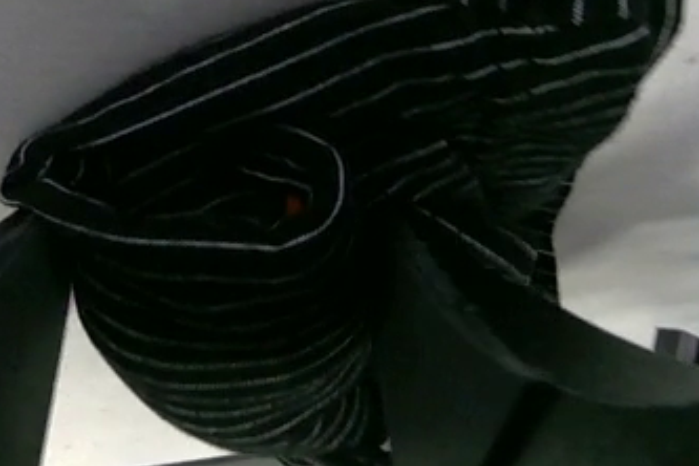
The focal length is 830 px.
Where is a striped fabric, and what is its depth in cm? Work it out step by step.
Pixel: (448, 95)
Endpoints: (119, 372), (672, 37)
Span in pixels = √((672 - 119)² + (372 - 37)²) = 647 px
Actual span ≈ 10.0 cm
Distance = focal length × actual span / span in pixels = 830 × 10.0 / 647 = 12.8 cm
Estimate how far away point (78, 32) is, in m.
0.123
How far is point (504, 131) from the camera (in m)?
0.128
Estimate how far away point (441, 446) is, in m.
0.090
